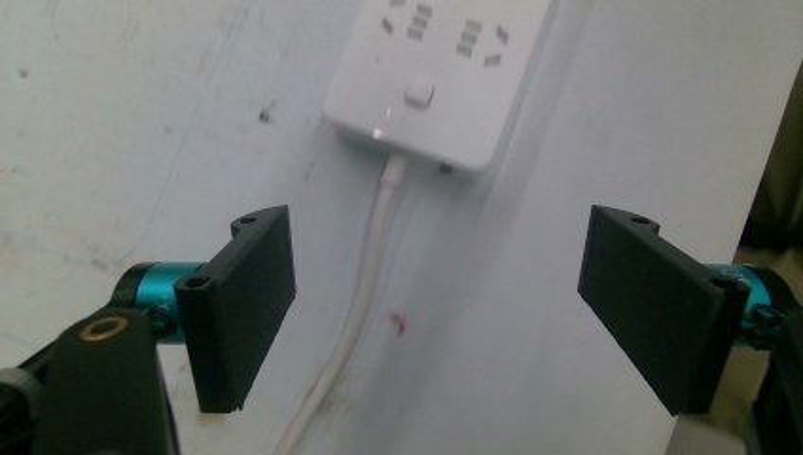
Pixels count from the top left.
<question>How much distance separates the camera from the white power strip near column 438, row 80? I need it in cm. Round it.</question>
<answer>20 cm.</answer>
